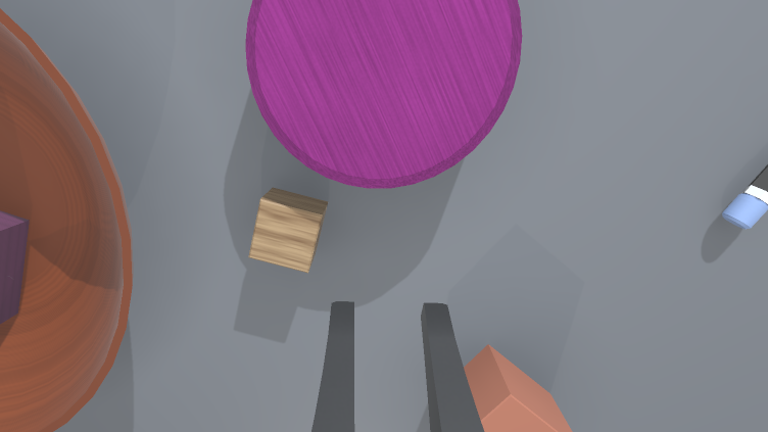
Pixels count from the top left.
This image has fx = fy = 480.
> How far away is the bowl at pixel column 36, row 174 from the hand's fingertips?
0.166 meters
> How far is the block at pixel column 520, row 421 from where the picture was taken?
0.177 meters
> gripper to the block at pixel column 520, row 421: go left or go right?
Right
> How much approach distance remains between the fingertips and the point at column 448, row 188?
0.079 meters
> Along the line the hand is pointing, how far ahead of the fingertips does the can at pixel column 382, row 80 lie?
0.072 meters
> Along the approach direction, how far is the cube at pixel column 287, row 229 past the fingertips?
0.055 meters
